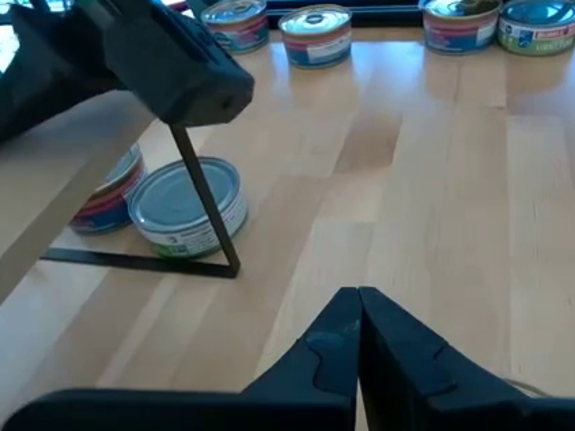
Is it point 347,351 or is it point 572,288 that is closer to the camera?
point 347,351

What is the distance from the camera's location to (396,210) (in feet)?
1.093

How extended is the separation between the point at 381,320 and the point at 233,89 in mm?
99

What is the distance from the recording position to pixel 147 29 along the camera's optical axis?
0.134 m

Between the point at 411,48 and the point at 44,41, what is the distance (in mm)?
463

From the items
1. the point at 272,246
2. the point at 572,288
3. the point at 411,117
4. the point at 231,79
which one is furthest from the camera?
the point at 411,117

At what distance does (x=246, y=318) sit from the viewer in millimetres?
287

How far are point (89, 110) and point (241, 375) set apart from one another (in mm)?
163

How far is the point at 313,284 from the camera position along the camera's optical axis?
0.972 feet

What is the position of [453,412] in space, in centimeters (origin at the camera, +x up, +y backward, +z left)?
(-2.4, -5.2, -2.0)

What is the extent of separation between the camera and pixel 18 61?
0.536ft

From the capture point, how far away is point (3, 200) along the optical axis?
16.7 centimetres

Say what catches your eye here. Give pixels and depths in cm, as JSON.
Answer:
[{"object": "silver-topped tin", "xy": [188, 207], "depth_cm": 32.6}]

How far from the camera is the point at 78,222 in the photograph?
0.365 m

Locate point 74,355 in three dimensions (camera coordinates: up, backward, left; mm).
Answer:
(-91, -290, 138)

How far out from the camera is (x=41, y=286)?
343 mm

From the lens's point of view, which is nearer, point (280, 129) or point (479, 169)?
point (479, 169)

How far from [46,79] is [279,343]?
0.603 feet
